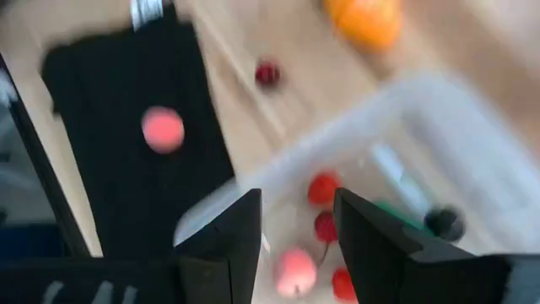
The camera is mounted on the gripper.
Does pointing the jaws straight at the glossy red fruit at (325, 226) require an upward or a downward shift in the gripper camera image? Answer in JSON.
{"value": "down"}
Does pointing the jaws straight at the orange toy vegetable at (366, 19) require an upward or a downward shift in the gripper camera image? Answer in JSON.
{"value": "up"}
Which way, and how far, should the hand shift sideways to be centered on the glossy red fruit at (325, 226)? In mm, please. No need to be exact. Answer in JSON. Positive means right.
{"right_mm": 28}
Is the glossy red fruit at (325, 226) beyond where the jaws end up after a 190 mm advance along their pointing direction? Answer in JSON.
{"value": false}
